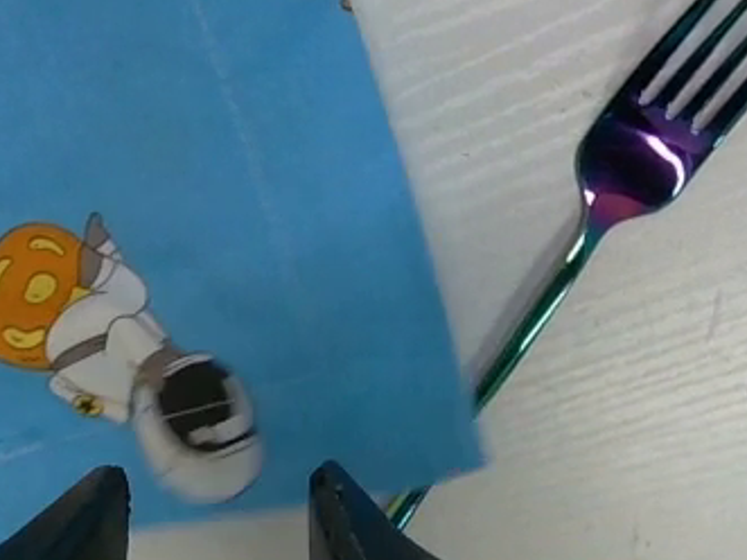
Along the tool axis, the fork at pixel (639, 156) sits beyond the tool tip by 0.072m.
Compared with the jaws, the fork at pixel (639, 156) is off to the right.
